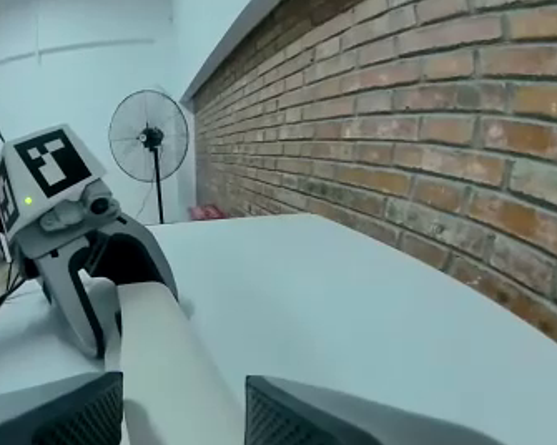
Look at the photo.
> Locate the standing fan and estimate the distance from the camera (feet).
(148, 141), 6.5 ft
> Guess how far the spot at (145, 158) is from the lens. Measure in feet. Tell me briefly.
It's roughly 6.8 ft from the lens.
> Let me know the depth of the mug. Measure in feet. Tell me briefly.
I don't see any mug in this image.
> Give me the depth of the spot at (142, 191). Measure in feet. Tell me briefly.
8.1 ft from the camera.
